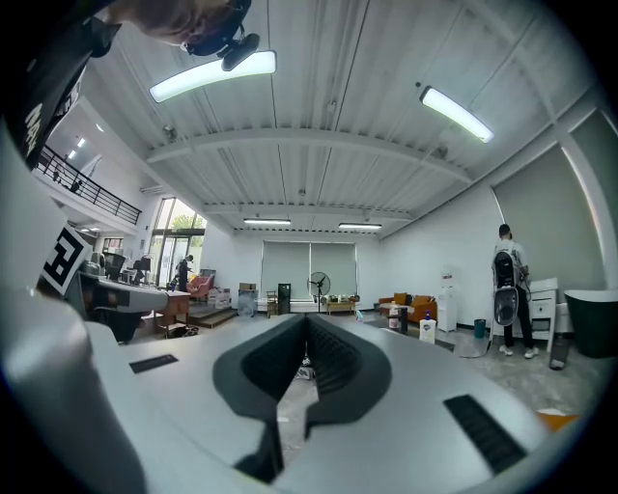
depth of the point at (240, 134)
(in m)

1.40 m

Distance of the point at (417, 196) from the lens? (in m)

2.71 m

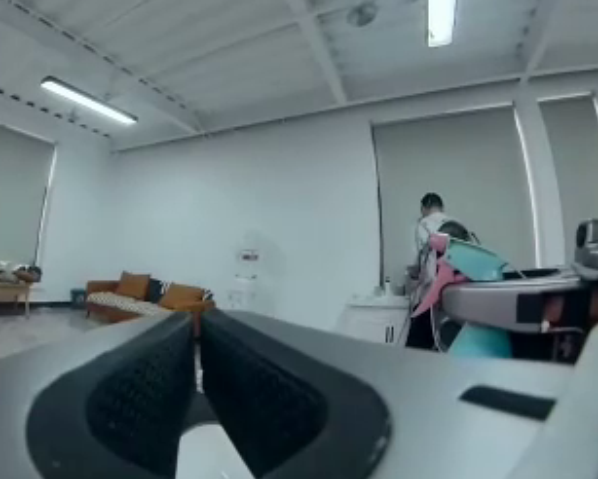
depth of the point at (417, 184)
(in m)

3.09 m

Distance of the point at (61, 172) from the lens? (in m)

3.22 m

